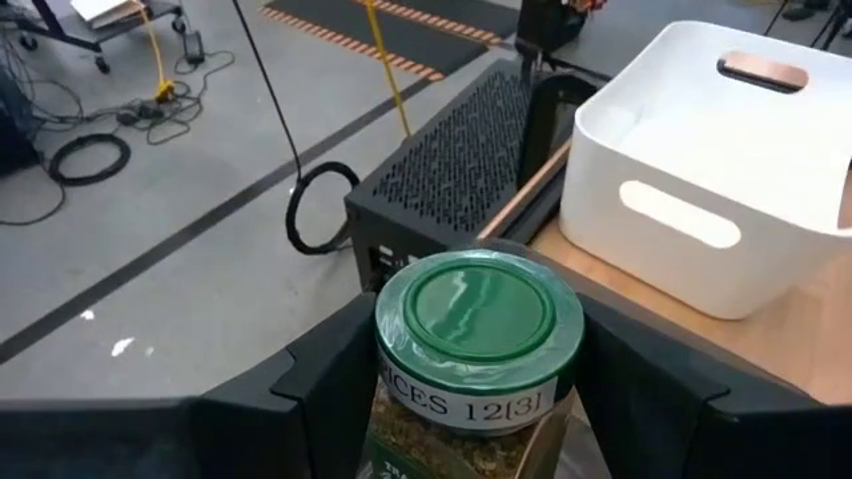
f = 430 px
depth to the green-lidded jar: 8.7 cm
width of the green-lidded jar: 3.8 cm
